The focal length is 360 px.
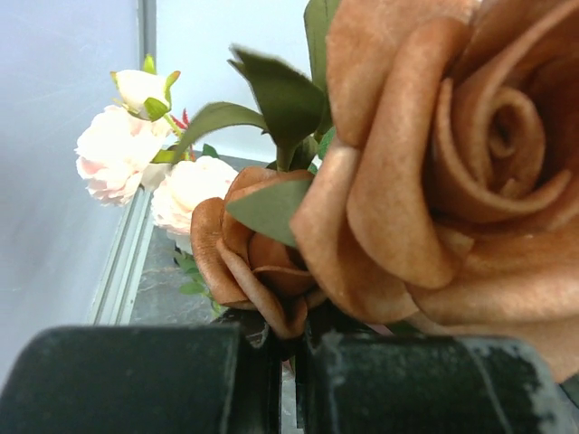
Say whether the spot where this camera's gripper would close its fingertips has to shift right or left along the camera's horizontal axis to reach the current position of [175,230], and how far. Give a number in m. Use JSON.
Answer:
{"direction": "left", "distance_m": 0.082}

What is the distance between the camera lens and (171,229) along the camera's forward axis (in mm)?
251

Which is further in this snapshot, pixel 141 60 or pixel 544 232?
pixel 141 60

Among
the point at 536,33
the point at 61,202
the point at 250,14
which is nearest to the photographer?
the point at 536,33

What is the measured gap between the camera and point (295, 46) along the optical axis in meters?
0.788

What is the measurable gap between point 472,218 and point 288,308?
4.9 centimetres

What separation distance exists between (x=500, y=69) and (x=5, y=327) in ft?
1.500

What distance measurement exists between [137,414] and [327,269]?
0.150 ft

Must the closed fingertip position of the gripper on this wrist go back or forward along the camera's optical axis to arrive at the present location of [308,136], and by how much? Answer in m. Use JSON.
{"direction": "back", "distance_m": 0.037}

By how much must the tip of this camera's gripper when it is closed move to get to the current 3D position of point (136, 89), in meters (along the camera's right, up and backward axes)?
(-0.088, 0.092, -0.050)

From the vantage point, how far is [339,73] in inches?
2.59

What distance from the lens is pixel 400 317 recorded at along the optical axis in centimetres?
7.3

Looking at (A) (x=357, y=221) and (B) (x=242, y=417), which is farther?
(A) (x=357, y=221)

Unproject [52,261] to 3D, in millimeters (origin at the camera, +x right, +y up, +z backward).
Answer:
(-300, -54, -435)

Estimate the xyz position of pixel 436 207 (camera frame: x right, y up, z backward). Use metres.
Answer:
(0.026, 0.002, -0.065)

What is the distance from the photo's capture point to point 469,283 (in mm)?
63

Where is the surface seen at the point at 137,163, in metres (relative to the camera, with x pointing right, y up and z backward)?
(-0.104, 0.037, -0.233)

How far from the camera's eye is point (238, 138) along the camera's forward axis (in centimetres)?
93.6

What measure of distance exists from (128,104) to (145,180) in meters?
0.069

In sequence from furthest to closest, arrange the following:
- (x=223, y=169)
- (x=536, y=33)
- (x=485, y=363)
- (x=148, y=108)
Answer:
(x=223, y=169)
(x=148, y=108)
(x=536, y=33)
(x=485, y=363)

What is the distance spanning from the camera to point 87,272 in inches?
21.76

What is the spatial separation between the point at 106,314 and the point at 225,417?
644 mm

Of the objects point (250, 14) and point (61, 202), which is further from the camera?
point (250, 14)

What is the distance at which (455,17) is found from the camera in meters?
0.059

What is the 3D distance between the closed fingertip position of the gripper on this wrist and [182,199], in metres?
0.125

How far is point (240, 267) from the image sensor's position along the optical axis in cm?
9.1
